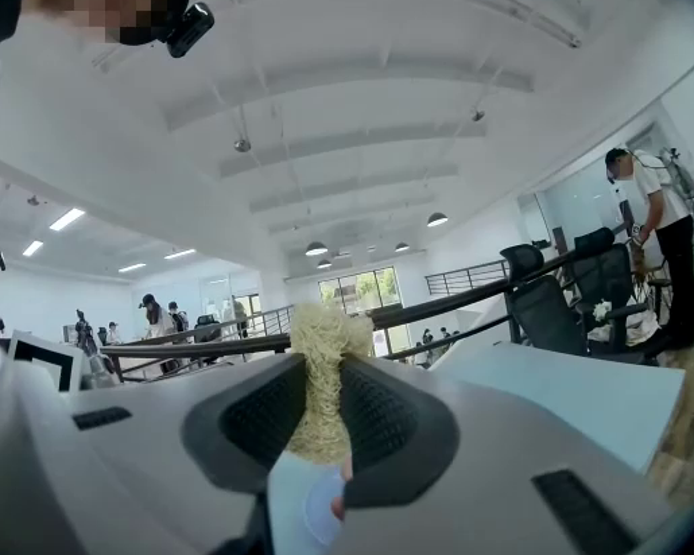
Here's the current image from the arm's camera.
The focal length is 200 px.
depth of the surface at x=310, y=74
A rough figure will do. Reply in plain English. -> The depth is 6 ft.
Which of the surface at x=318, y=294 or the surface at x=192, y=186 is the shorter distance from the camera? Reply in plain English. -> The surface at x=192, y=186 is the nearer one.
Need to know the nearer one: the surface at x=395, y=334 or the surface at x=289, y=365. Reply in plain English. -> That would be the surface at x=289, y=365.
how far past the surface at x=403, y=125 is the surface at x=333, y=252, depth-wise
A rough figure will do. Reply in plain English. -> That's about 13 ft.
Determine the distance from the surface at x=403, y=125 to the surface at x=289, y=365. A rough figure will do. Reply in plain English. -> They're about 14 ft apart.
